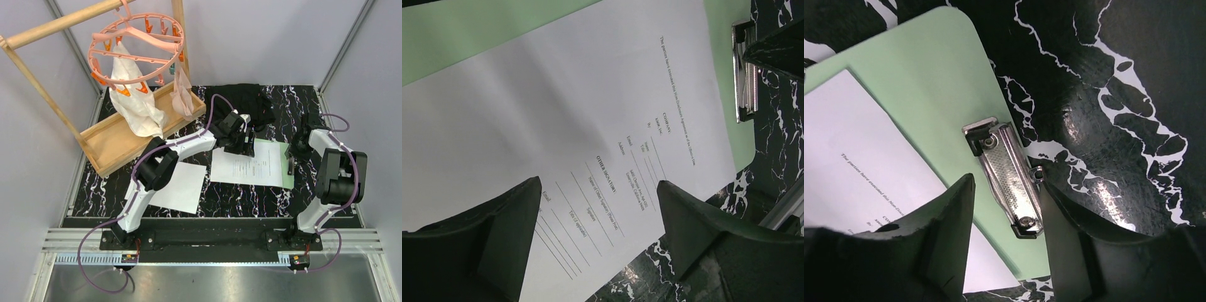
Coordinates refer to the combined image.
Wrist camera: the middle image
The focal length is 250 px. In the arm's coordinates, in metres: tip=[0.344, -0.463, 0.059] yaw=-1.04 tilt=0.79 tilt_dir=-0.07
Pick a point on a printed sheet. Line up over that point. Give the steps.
Printed sheet: at (590, 113)
Spot straight below the gripper: (574, 168)
Error right in the image ≈ 0.012 m
Error up in the image ≈ 0.040 m
Image right, in the arm's axes = (cos(yaw), sin(yaw)) = (cos(-1.04), sin(-1.04)) = (0.506, -0.862)
Image up, in the arm's axes = (-sin(yaw), cos(yaw)) = (0.862, 0.506)
Move = error right × image right + error up × image up = 0.012 × (0.506, -0.862) + 0.040 × (0.862, 0.506) = (0.041, 0.010) m
New position = tip + move = (0.344, -0.463) + (0.041, 0.010) = (0.385, -0.453) m
Distance to move = √(0.041² + 0.010²) = 0.042 m
Lined up already (within 0.02 m)? 0.042 ≥ 0.02, so no
